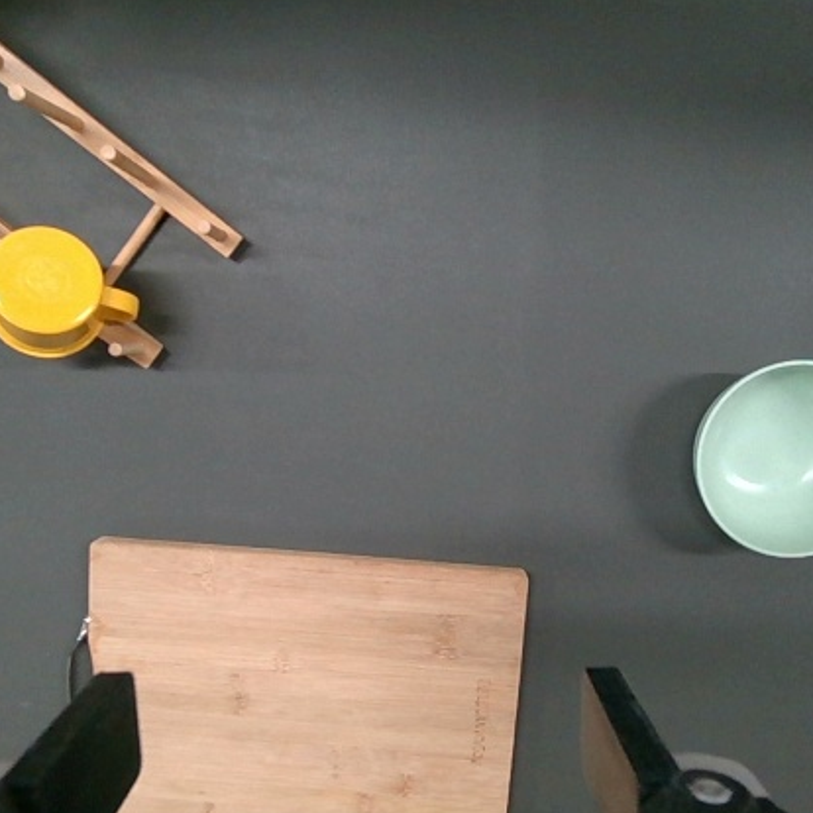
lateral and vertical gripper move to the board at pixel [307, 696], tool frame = 7.0 cm to the left and 17.8 cm down.
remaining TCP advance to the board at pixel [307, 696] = 40.6 cm.
